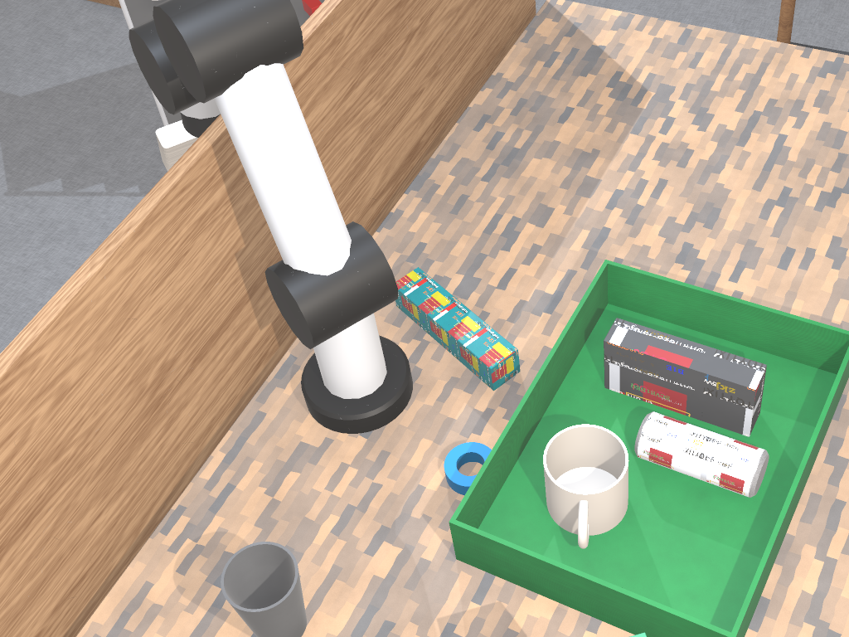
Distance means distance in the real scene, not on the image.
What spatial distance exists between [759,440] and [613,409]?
0.164m

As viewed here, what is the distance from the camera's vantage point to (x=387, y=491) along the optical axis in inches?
53.09

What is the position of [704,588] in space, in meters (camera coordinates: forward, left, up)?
(1.221, -0.284, -0.274)

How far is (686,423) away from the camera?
130.2 cm

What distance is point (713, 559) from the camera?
4.072 feet

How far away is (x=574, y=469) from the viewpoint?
1.330 meters

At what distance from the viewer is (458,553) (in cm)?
126.9

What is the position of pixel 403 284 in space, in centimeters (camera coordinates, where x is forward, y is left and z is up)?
(149.7, 2.6, 4.3)

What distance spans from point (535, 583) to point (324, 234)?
1.371 feet

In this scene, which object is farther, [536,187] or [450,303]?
[536,187]

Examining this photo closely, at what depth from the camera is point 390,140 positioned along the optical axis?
165.8cm

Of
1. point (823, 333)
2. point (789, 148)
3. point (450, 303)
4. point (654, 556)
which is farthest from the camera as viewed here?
point (789, 148)

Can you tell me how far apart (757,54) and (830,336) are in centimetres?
60.3

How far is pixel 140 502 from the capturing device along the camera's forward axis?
1.366 meters

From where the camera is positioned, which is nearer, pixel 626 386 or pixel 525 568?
pixel 525 568

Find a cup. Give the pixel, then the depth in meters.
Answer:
(263, 587), 1.246 meters

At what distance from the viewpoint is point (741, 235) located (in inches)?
60.63

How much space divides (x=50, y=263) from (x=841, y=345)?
221.0cm
